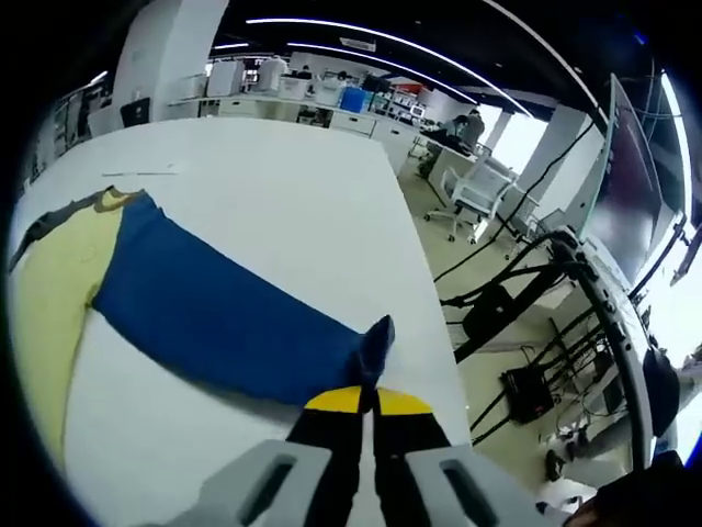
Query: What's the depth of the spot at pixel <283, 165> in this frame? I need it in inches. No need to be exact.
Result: The spot at pixel <283, 165> sits about 16 inches away.
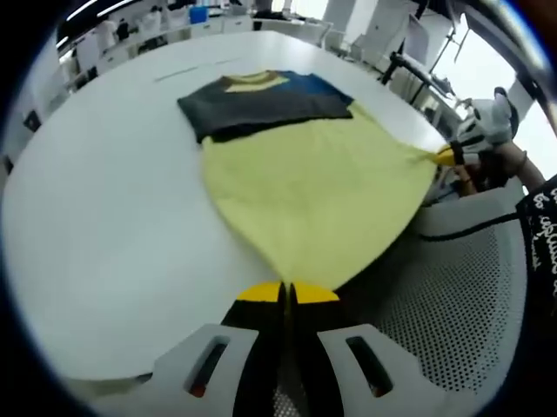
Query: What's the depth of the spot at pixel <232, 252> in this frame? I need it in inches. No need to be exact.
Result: The spot at pixel <232, 252> sits about 7 inches away.
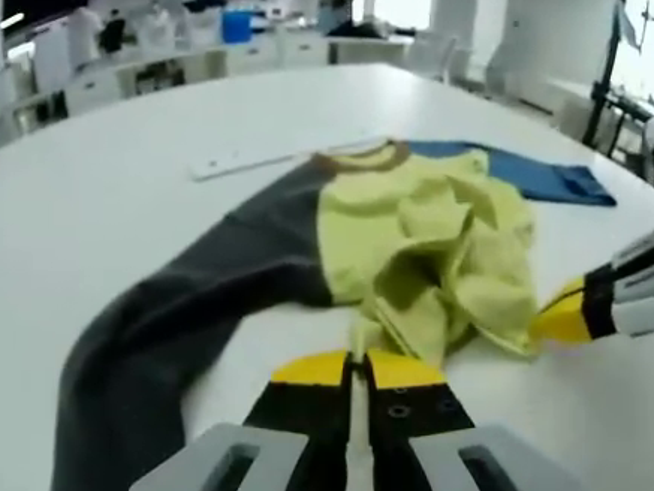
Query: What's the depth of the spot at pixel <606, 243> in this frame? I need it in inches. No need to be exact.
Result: The spot at pixel <606, 243> sits about 10 inches away.
